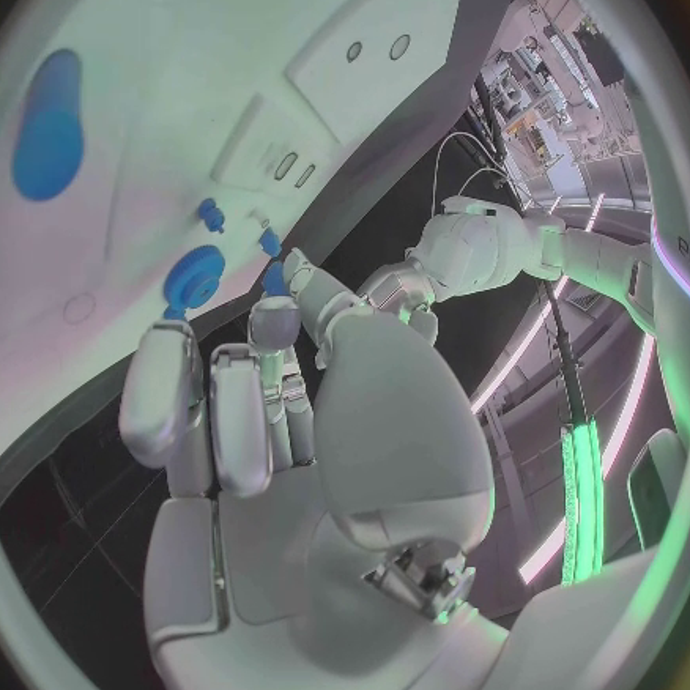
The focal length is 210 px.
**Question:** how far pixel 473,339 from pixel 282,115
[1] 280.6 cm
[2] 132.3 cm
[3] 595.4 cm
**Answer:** [2] 132.3 cm

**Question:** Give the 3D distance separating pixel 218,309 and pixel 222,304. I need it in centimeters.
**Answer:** 1.0 cm

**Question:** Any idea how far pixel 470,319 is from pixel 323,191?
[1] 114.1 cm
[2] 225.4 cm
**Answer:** [1] 114.1 cm

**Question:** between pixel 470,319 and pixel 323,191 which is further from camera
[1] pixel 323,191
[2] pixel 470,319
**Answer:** [2] pixel 470,319

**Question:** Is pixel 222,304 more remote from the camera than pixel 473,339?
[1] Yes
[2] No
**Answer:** [2] No

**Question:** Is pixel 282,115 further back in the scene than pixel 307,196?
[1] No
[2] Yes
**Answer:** [1] No

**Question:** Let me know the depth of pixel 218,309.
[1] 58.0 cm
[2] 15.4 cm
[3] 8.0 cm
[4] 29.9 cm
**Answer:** [4] 29.9 cm

